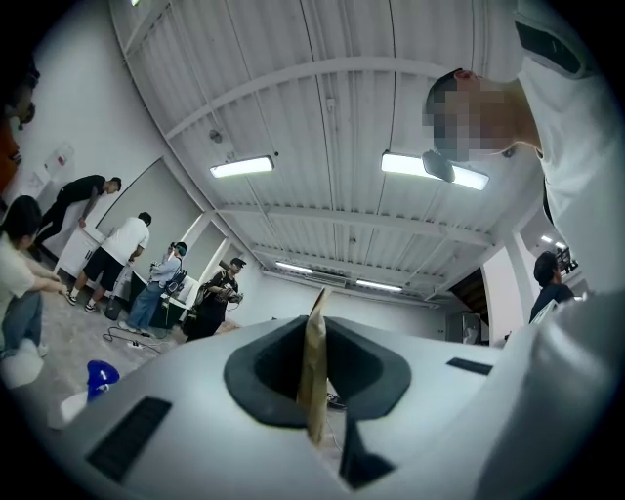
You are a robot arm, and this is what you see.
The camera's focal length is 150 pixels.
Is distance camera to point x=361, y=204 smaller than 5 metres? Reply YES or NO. YES
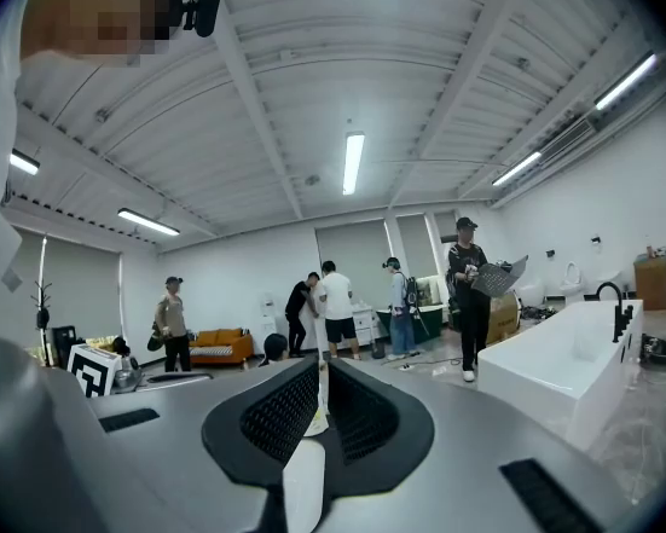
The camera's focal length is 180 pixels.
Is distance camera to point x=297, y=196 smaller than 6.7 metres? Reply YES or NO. YES
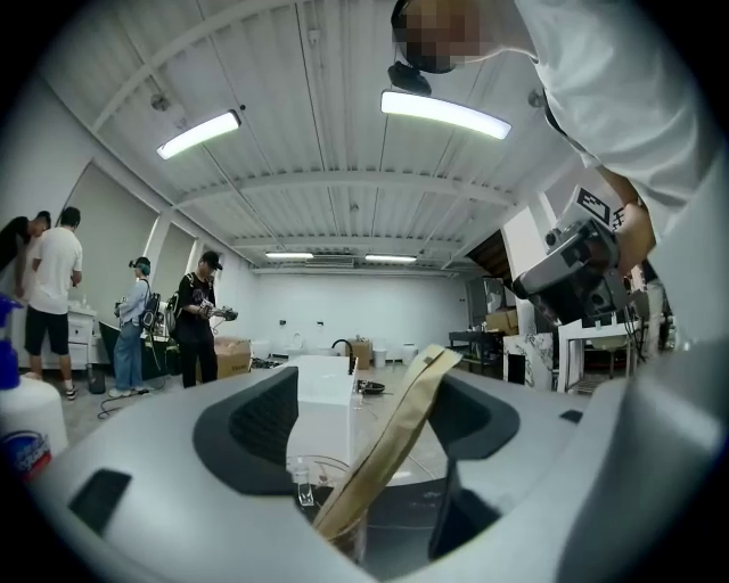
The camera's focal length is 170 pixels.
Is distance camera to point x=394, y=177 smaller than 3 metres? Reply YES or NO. YES
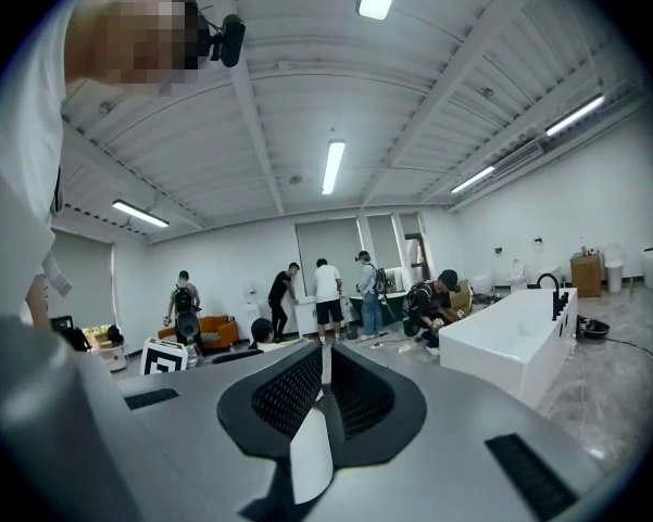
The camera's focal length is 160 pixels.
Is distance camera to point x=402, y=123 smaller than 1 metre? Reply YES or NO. NO
